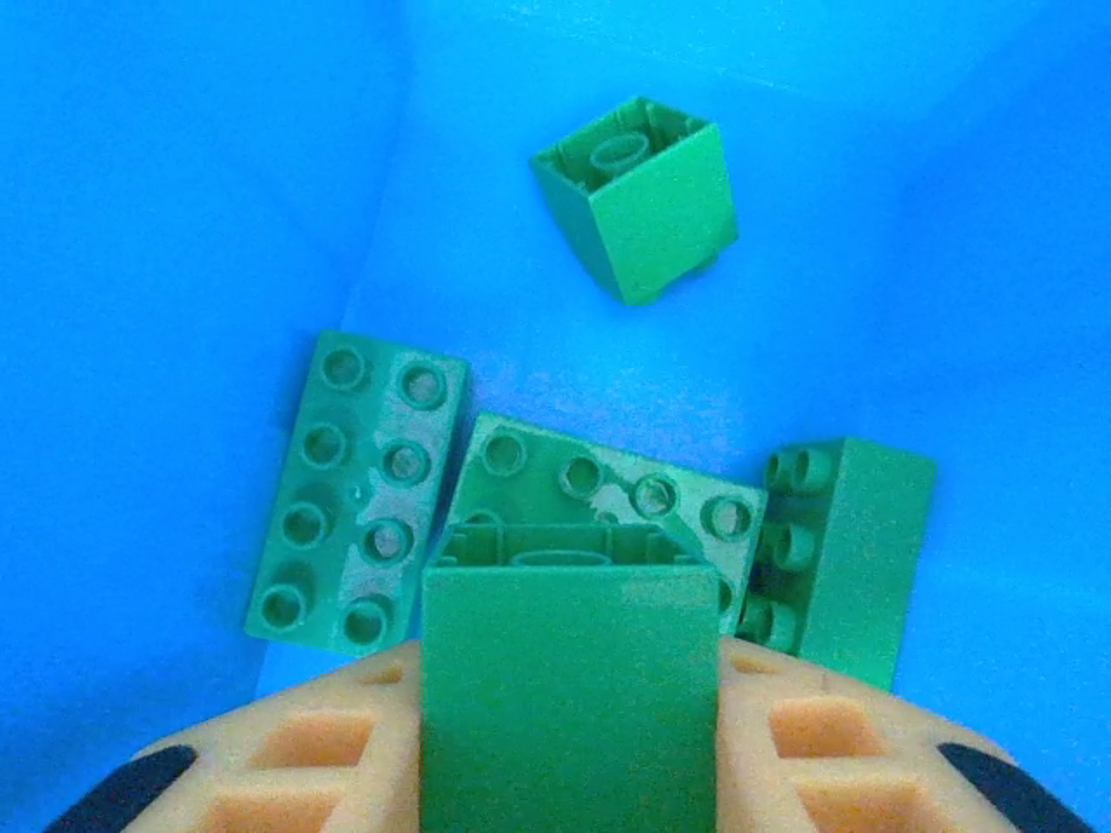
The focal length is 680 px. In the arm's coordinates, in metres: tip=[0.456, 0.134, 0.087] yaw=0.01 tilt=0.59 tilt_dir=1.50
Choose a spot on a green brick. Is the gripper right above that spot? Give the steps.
Green brick: at (570, 686)
Spot straight below the gripper: (565, 673)
Error right in the image ≈ -0.001 m
Error up in the image ≈ 0.004 m
Image right, in the arm's axes = (cos(yaw), sin(yaw)) = (cos(0.01), sin(0.01)) = (1.000, 0.010)
Image up, in the arm's axes = (-sin(yaw), cos(yaw)) = (-0.010, 1.000)
Move = error right * image right + error up * image up = -0.001 * (1.000, 0.010) + 0.004 * (-0.010, 1.000) = (-0.001, 0.004) m
New position = tip + move = (0.456, 0.134) + (-0.001, 0.004) = (0.455, 0.138) m
Length of the move = sqrt((-0.001)^2 + 0.004^2) = 0.004 m
Lined up (within 0.02 m)? 0.004 < 0.02, so yes
